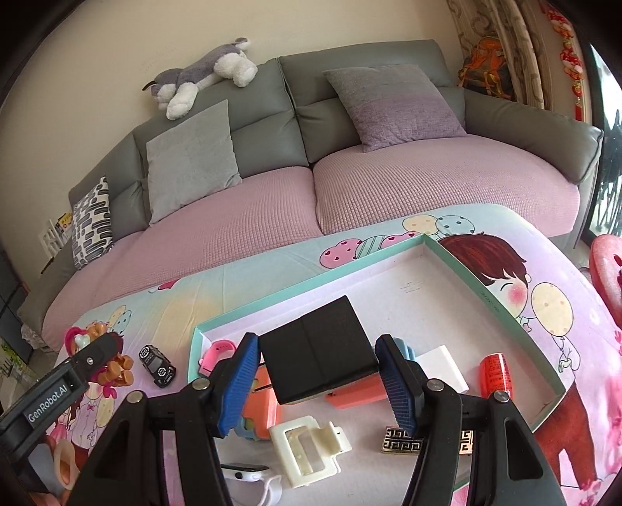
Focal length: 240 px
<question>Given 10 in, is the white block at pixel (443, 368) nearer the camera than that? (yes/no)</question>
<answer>yes</answer>
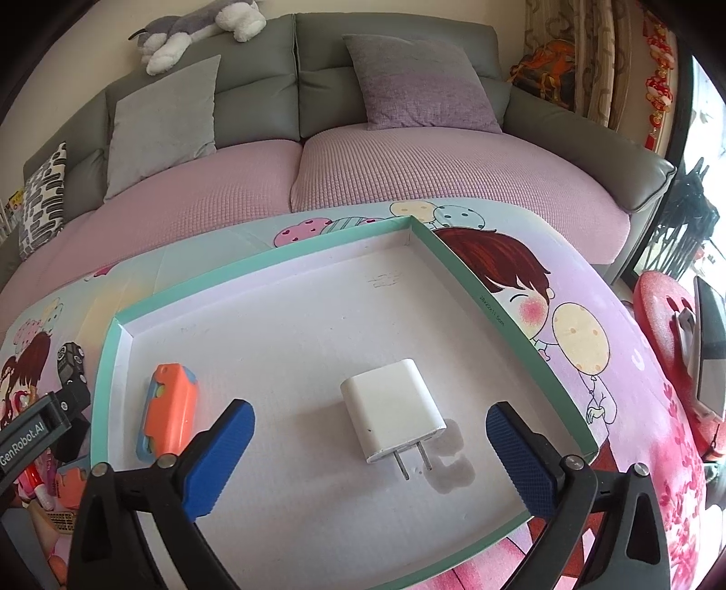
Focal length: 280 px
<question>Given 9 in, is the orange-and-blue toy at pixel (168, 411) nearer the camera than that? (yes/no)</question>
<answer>yes</answer>
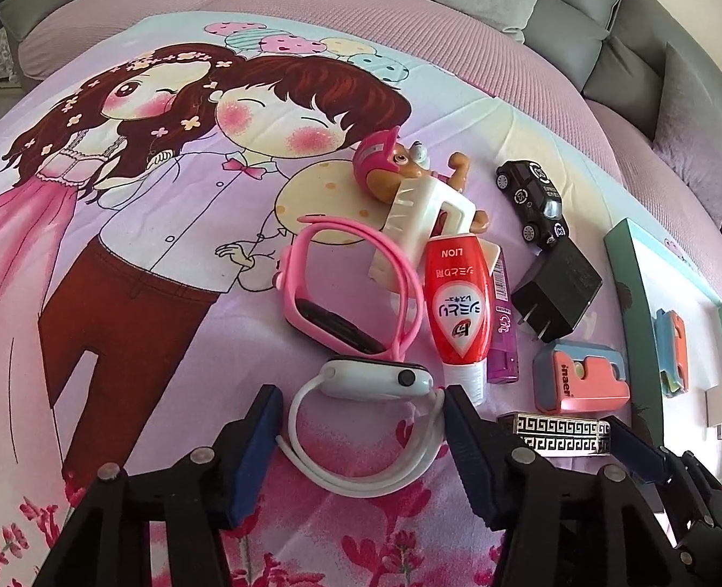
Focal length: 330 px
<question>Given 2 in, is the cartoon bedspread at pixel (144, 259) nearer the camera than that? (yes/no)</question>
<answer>no</answer>
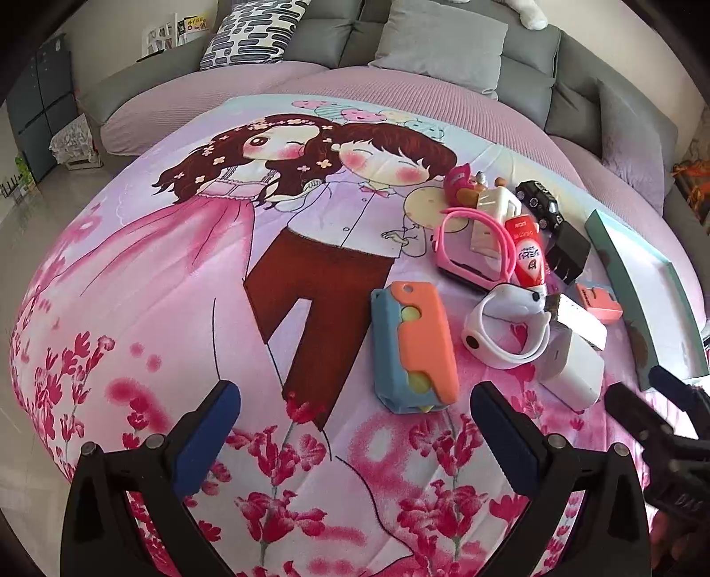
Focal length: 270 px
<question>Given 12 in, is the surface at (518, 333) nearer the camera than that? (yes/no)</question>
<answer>yes</answer>
